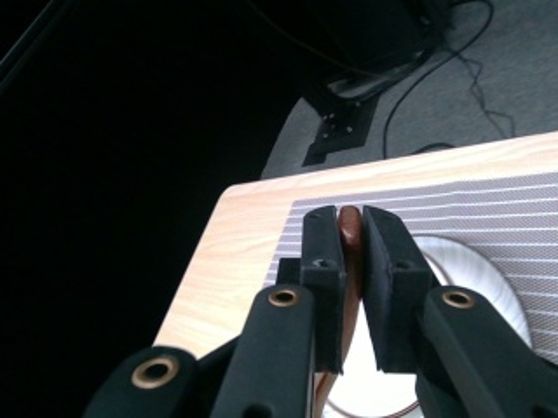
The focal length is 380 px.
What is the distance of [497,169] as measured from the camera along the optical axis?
0.319 m

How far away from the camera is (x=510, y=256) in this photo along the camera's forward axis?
0.276 meters

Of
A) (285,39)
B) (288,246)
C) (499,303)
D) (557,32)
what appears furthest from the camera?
(285,39)

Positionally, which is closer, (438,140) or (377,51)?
(438,140)

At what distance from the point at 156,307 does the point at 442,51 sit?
139.3 cm

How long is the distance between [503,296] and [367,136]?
1.300 meters

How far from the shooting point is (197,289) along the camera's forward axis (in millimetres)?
568

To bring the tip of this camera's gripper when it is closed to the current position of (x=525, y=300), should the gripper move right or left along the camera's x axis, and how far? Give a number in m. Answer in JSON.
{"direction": "right", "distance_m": 0.157}

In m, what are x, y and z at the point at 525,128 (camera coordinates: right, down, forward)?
(0.711, -0.234, 1.033)

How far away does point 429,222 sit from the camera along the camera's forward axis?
1.128ft

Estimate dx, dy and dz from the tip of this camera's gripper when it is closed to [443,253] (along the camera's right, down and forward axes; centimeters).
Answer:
(11.3, 2.7, 18.0)

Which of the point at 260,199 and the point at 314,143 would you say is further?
the point at 314,143

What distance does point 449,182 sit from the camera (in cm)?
35.0

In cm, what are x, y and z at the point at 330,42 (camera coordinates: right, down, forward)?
(21.5, -69.3, 155.9)

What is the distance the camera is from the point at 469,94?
123.5 cm

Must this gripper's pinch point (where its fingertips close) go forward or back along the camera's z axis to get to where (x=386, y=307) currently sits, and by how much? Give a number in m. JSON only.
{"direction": "back", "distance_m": 0.037}

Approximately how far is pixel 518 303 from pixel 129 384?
0.250 meters

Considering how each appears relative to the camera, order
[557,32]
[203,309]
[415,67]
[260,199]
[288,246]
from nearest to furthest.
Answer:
1. [288,246]
2. [203,309]
3. [260,199]
4. [557,32]
5. [415,67]

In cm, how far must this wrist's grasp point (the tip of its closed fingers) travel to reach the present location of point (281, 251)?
36.7

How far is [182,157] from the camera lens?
1.274 metres

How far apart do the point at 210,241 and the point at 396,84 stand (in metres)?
1.229

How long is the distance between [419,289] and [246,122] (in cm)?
145.5

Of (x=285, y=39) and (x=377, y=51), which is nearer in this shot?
(x=285, y=39)

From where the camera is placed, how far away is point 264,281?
471 mm

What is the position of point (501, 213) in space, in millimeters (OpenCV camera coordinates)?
(183, 4, 297)

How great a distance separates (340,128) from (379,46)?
1.184 ft

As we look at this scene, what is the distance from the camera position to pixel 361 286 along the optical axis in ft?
0.322
